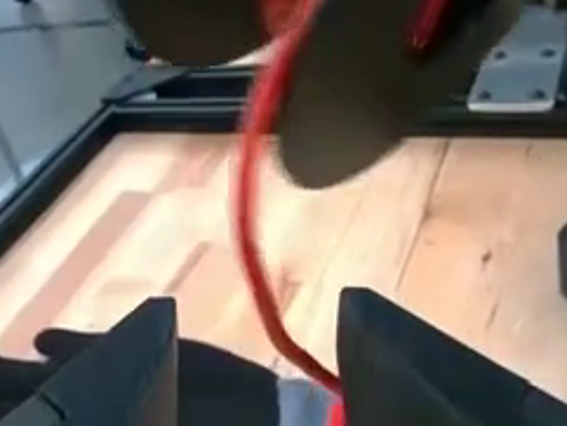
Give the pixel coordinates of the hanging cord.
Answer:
(257, 274)

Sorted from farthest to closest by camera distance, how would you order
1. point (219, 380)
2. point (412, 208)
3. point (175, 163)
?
point (175, 163) → point (412, 208) → point (219, 380)

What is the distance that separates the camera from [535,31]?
0.545m

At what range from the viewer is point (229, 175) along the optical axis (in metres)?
0.535

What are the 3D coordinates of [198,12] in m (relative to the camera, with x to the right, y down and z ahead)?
(-0.013, -0.030, 0.115)

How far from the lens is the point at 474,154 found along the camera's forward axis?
1.613 feet

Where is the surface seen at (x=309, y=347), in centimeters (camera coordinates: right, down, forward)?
(1.2, 6.7, 38.8)

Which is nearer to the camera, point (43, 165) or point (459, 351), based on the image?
point (459, 351)

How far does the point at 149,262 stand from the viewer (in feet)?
1.549

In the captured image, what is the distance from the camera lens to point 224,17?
11.9cm

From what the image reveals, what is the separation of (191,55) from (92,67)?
276.6 cm

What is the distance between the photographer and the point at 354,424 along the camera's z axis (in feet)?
0.325

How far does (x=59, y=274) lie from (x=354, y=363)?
41.4 cm

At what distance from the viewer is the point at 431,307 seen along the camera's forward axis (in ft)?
1.295

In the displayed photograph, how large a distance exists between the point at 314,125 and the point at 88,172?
506 mm

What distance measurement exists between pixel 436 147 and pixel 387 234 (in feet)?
0.294

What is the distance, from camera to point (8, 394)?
1.218 ft

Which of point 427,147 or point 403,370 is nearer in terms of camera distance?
point 403,370
